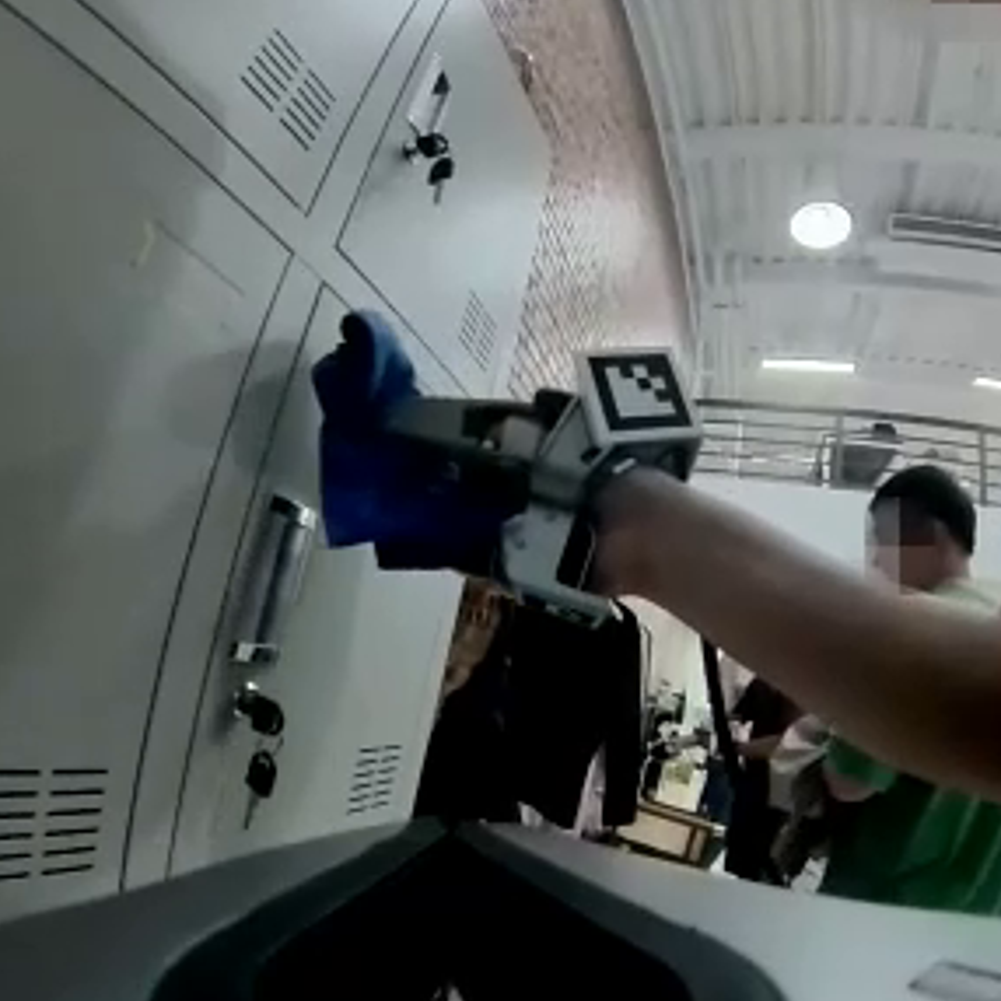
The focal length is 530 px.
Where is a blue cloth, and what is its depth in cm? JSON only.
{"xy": [400, 498], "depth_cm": 30.7}
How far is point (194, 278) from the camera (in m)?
0.242
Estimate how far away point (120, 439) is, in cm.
22.6
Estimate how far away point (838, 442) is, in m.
3.894
